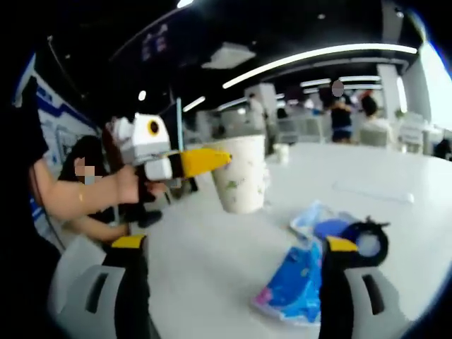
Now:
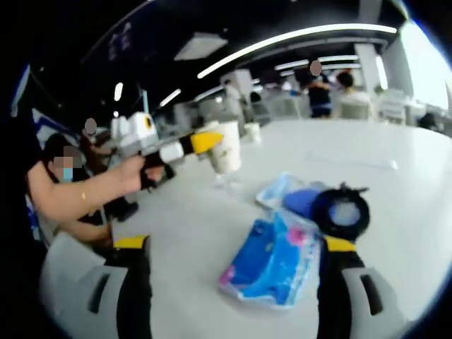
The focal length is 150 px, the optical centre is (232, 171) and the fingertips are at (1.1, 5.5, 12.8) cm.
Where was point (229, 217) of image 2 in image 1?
[262, 240]
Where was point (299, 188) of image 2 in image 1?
[329, 218]
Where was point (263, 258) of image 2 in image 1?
[299, 282]
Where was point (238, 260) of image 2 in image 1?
[274, 283]
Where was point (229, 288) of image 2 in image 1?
[268, 309]
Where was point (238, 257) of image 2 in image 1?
[274, 280]
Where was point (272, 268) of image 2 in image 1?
[307, 292]
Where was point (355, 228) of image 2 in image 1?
[375, 259]
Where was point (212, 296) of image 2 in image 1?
[245, 314]
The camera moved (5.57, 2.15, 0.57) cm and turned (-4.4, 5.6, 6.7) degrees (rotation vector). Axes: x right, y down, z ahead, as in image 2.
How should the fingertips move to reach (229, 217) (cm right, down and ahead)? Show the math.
In image 1: (262, 240)
Lens distortion: too large to triangulate
Depth ≈ 29.8 cm
Right of the camera ≈ -0.5 cm
Down from the camera ≈ 9.5 cm
From the fingertips = (right, down, depth) - fingertips = (-0.5, 9.5, 29.8) - (1.1, 5.5, 12.8) = (-1.6, 4.0, 17.0) cm
If I closed now, would that point be between the fingertips? no
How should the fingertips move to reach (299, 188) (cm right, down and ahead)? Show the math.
In image 1: (329, 218)
Lens distortion: too large to triangulate
Depth ≈ 29.7 cm
Right of the camera ≈ 14.4 cm
Down from the camera ≈ 3.5 cm
From the fingertips = (right, down, depth) - fingertips = (14.4, 3.5, 29.7) - (1.1, 5.5, 12.8) = (13.3, -2.0, 16.9) cm
If I closed now, would that point be between the fingertips? no
